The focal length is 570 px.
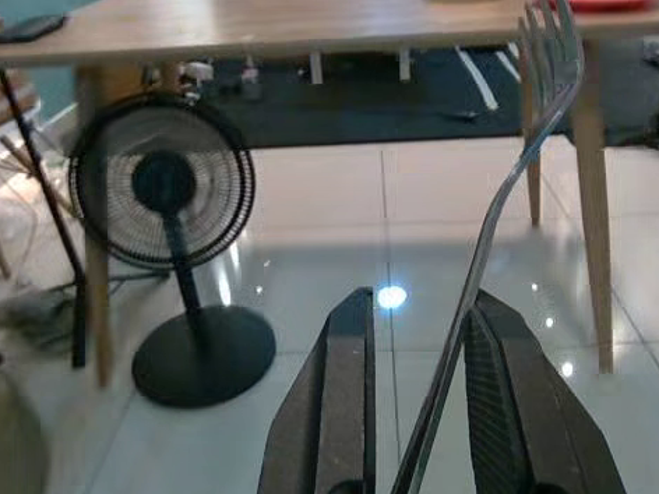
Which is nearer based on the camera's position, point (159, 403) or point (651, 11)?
point (651, 11)

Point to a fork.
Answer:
(522, 170)

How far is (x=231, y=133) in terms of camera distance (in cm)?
96.5

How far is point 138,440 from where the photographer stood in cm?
102.8

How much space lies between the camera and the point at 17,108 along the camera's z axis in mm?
1069

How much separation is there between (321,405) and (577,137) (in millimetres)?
956

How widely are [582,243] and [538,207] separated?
152mm

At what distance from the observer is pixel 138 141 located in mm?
968

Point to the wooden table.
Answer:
[324,24]

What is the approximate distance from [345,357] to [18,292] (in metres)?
1.581

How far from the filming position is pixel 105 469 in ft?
3.223

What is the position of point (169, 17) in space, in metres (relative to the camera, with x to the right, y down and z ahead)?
(-0.273, -0.394, 0.971)

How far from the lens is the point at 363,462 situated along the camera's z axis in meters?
0.068

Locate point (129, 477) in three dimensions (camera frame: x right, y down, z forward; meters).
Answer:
(-0.332, 0.385, 0.965)

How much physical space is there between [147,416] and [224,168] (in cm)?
48.6

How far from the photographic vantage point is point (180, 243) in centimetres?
99.1

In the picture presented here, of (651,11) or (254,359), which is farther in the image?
(254,359)

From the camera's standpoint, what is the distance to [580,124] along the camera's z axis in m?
0.898

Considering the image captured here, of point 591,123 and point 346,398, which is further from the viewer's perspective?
point 591,123
